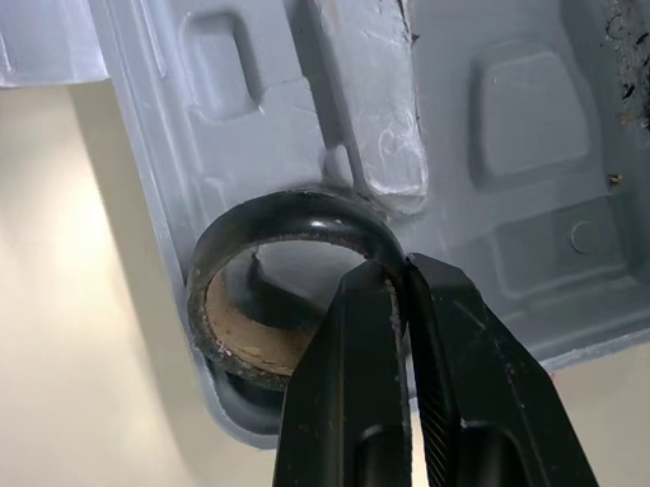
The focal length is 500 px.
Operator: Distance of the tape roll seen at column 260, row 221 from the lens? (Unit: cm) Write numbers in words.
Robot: Eight centimetres.
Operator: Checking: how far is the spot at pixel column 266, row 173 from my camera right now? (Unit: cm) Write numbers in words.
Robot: Eleven centimetres.
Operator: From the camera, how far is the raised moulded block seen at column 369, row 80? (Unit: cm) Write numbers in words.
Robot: Eleven centimetres.
